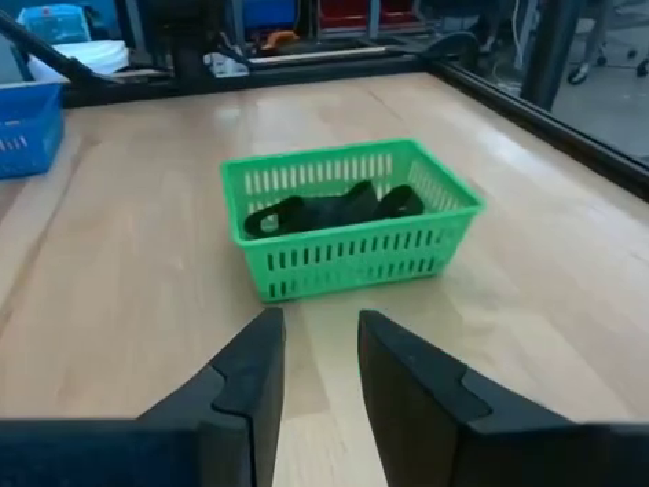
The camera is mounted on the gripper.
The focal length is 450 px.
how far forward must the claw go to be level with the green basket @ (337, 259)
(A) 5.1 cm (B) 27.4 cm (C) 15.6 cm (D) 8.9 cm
(C) 15.6 cm
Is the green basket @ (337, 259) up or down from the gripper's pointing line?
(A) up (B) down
(B) down
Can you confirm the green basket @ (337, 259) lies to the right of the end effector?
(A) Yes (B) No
(A) Yes
